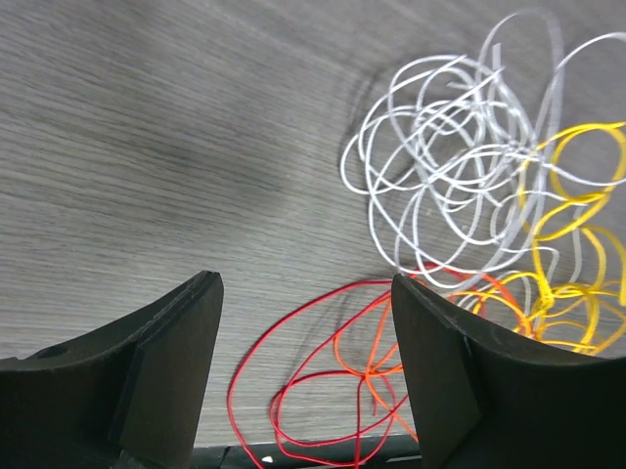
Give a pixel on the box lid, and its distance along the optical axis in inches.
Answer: Not in frame
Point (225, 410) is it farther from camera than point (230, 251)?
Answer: Yes
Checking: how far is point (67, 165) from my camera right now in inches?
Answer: 6
